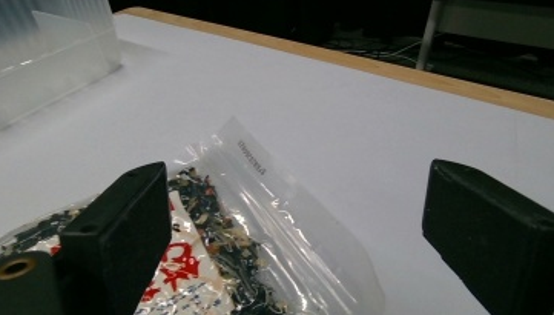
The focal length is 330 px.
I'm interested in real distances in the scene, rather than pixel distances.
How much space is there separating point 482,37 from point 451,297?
159.8 centimetres

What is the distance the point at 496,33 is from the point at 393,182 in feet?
4.961

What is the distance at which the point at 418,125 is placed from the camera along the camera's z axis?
1.042ft

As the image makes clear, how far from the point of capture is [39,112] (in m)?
0.354

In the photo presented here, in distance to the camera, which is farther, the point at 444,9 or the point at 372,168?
the point at 444,9

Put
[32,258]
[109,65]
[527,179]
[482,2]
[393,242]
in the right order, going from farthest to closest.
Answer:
[482,2] → [109,65] → [527,179] → [393,242] → [32,258]

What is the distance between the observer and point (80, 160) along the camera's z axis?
295 millimetres

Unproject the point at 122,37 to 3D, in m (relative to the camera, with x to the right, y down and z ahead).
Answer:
(-0.239, -0.185, 0.505)

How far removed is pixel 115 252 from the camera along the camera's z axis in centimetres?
6.6

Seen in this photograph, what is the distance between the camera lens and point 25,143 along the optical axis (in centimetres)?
31.5

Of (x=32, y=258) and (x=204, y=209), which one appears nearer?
(x=32, y=258)

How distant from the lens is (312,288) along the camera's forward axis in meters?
0.200

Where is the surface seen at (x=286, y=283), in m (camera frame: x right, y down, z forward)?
(0.005, 0.072, 0.192)

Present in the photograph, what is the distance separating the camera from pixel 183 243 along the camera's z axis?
202 millimetres

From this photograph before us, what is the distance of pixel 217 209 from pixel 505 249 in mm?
180

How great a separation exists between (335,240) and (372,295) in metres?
0.042

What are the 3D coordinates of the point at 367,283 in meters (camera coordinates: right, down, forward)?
(0.054, 0.076, 0.202)

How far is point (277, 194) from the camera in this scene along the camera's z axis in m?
0.258

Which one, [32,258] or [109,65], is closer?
[32,258]

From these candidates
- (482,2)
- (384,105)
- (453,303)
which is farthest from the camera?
(482,2)

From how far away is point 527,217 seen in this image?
6.7cm

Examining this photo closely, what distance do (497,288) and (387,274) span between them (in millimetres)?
141

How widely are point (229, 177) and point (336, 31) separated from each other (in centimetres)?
213.3
